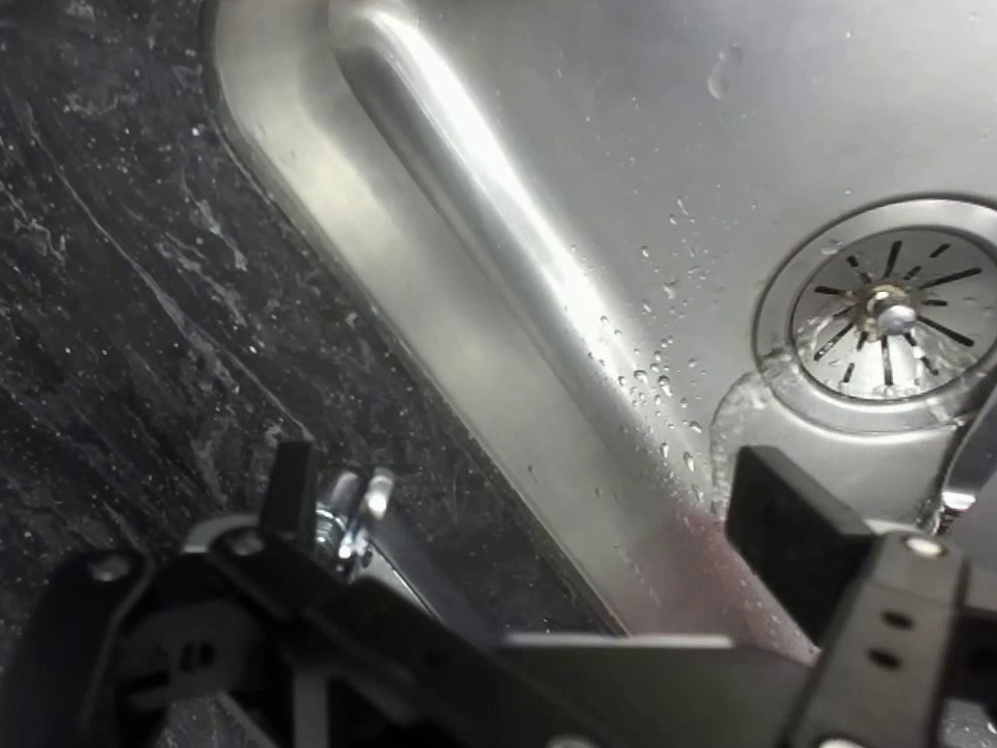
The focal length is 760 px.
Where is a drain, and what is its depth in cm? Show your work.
Location: (894, 299)
Opposite edges: (852, 430), (928, 199)
Span in pixels = √((928 − 852)² + (430 − 199)²) = 243 px
True span ≈ 10.8 cm
Distance from the camera = focal length × true span / span in pixels = 760 × 10.8 / 243 = 33.8 cm
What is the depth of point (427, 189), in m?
0.31
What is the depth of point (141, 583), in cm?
10.4
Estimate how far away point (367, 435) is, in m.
0.26
